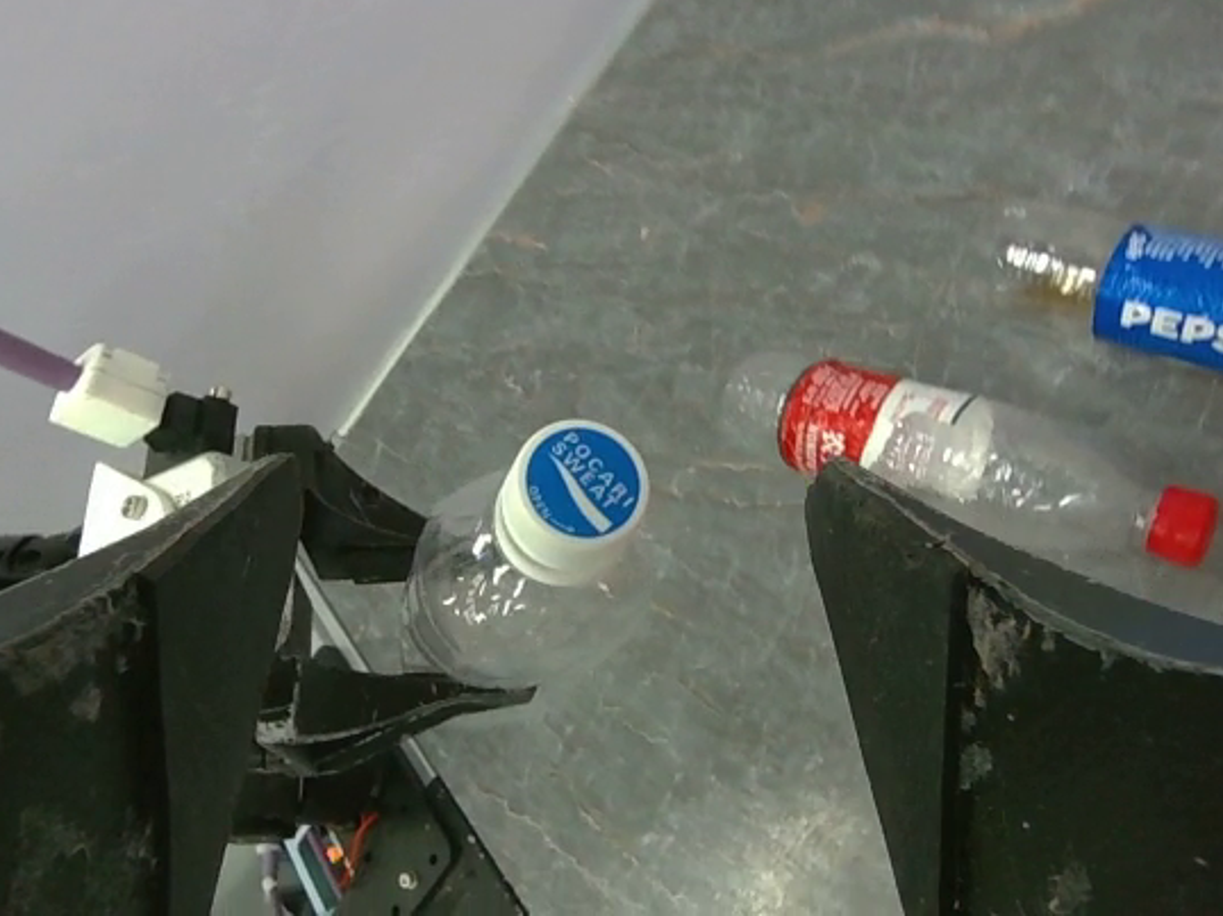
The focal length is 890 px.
In the real scene, the blue logo seen at (580, 473) and the red cap seen at (1187, 512) are separated by 0.30 m, point to point.
For the red label, the width is 0.05 m.
The nearer to the camera, of the blue logo seen at (580, 473) and the red cap, is the blue logo.
In this image, the depth of the red label is roughly 0.45 m.
